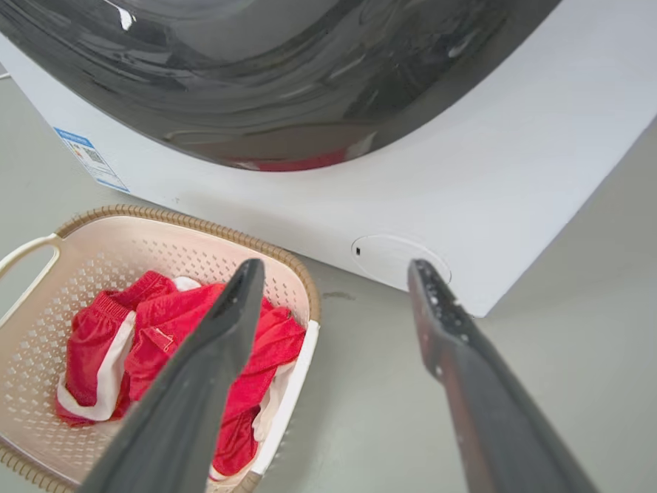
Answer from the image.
sensor-to-surface at (550,363) distance (centimetres): 46
the surface at (11,330) depth (from camera) (centimetres): 37
the surface at (20,242) depth from viewpoint (centimetres): 60
Euclidean distance the surface at (652,32) to the surface at (186,24) (centimetres): 29
the surface at (652,32) distance from viewpoint (centimetres): 17
the surface at (186,24) depth from viewpoint (centimetres): 27
3D distance between the surface at (80,172) and the surface at (11,330) (centimetres): 41
